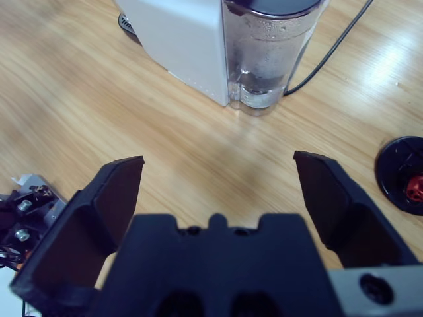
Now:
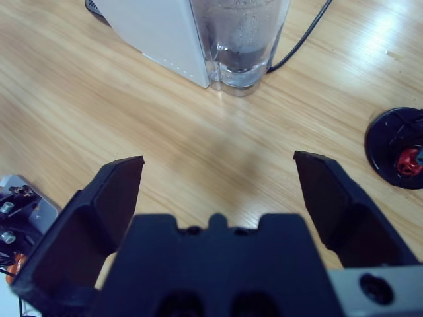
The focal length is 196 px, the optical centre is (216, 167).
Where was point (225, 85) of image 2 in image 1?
[244, 105]
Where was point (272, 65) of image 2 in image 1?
[288, 89]
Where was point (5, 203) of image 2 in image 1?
[24, 201]
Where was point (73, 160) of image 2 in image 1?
[93, 164]
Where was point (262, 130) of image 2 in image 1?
[276, 149]
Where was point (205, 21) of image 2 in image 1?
[235, 48]
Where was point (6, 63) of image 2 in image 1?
[37, 69]
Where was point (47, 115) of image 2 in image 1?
[72, 120]
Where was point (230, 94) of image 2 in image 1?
[247, 113]
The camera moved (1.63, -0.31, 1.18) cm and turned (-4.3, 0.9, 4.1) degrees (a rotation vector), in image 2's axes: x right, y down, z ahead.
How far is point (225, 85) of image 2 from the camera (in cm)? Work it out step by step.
Match in image 1: (244, 105)
Lens distortion: small
Corrected for the turn = (244, 105) rotated by (4.3, -0.9, -4.1) degrees = (236, 87)
Disparity in x = 236 - 225 = 11 px
Pixels from centre = 236 - 216 = 20 px
Depth = (focal length · move right - pixels from centre · move ahead) / disparity = (196 · 1.63 - 20 · 1.18) / 11 = (319.48 - 23.6) / 11 = 295.88 / 11 = 26.9 cm
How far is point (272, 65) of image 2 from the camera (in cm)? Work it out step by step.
Match in image 1: (288, 89)
Lens distortion: small
Corrected for the turn = (288, 89) rotated by (4.3, -0.9, -4.1) degrees = (281, 67)
Disparity in x = 281 - 272 = 9 px, too small to triangulate
Depth by eye ≈ 29.4 cm
